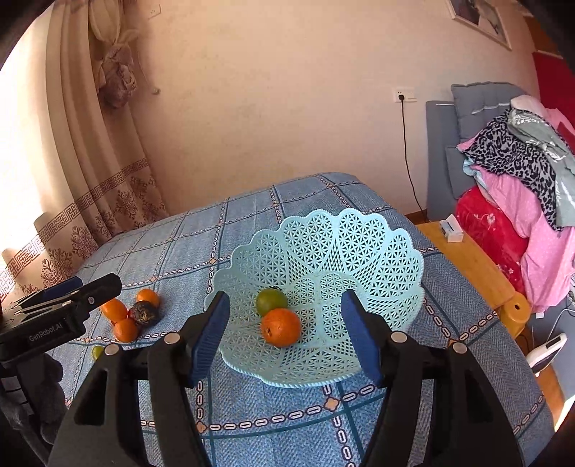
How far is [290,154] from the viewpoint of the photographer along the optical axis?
114.9 cm

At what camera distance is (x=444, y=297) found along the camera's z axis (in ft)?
0.632

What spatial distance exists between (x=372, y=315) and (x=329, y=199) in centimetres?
34.6

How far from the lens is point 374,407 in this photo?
0.128 meters

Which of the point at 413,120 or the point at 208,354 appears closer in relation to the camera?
the point at 208,354

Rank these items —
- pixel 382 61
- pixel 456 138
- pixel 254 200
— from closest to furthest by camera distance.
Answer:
pixel 254 200 < pixel 382 61 < pixel 456 138

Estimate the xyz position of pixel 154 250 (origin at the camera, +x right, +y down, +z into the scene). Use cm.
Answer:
(-29.1, 3.0, 43.1)

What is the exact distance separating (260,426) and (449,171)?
1487 mm

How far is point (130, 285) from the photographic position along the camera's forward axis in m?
0.346

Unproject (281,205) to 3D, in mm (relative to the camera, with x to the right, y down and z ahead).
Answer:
(-7, -66, 455)

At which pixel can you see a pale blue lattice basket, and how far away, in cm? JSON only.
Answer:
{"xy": [359, 251], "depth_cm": 25.7}

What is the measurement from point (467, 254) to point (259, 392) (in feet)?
3.339

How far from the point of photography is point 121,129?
824 millimetres

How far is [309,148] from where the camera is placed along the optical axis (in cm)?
114.5

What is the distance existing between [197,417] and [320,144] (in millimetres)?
1235

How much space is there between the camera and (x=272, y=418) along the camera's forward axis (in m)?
0.144

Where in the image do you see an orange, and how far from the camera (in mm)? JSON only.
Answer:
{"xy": [280, 326], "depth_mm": 187}

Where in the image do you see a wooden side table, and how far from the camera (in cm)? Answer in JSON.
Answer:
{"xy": [474, 258], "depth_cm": 70.9}

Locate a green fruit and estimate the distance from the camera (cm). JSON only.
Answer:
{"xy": [271, 300], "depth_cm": 22.4}

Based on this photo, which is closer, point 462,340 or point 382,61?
point 462,340

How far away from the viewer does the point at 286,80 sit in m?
0.936
